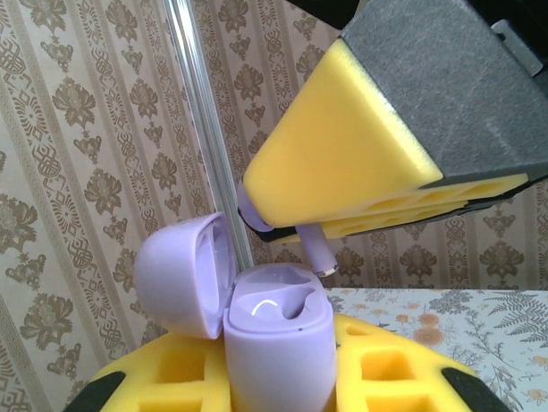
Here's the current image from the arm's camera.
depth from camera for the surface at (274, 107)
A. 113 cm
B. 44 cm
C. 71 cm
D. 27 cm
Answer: C. 71 cm
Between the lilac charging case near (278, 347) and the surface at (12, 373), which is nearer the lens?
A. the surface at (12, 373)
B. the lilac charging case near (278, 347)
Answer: B. the lilac charging case near (278, 347)
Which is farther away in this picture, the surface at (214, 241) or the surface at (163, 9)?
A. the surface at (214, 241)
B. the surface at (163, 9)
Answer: B. the surface at (163, 9)
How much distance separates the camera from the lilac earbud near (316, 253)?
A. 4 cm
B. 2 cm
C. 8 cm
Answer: C. 8 cm
